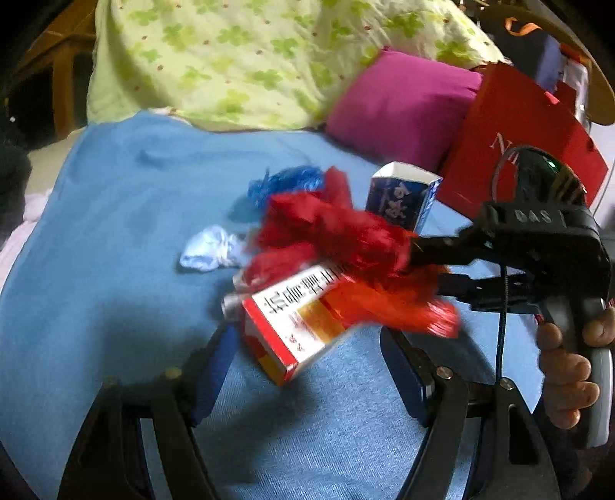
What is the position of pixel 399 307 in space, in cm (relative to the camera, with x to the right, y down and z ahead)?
(5.8, 2.8, 13.9)

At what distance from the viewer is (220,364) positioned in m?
0.090

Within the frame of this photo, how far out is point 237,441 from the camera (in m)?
0.110

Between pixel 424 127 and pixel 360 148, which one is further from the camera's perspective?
pixel 360 148

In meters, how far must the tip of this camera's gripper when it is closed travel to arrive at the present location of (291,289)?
0.025

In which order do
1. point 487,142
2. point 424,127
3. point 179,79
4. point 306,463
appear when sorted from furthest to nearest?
1. point 179,79
2. point 424,127
3. point 487,142
4. point 306,463

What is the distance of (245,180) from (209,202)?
7.3cm

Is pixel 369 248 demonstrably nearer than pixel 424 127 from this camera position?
Yes

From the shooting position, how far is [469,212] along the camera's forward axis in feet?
1.216

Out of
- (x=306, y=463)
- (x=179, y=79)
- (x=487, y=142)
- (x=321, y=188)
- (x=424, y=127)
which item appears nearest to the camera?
(x=306, y=463)

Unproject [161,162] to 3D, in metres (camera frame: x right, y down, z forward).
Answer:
(-0.266, -0.184, 0.342)

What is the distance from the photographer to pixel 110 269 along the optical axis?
6.91 inches

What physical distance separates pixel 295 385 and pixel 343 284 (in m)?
0.075

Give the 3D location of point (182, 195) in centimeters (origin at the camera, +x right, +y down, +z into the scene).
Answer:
(-16.8, -9.2, 27.8)

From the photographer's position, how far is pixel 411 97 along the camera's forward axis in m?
0.365

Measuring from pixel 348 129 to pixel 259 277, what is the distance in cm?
51.0

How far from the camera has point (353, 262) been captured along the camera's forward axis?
0.154 meters

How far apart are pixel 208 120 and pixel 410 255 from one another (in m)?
0.649

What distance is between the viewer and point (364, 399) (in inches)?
5.57

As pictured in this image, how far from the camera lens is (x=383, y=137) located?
43.0 cm

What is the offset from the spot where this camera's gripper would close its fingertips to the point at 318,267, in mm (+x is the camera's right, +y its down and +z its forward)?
(8, -33, 27)

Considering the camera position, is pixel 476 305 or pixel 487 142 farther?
pixel 487 142

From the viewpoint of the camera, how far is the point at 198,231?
236 millimetres

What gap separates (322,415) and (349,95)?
0.651 metres

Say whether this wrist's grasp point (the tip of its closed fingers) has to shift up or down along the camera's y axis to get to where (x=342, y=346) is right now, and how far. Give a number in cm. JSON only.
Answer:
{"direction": "down", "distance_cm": 2.7}

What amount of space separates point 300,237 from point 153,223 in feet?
0.618

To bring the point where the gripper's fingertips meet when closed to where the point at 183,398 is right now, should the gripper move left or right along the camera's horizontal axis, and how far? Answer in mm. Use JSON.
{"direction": "left", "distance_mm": 43}
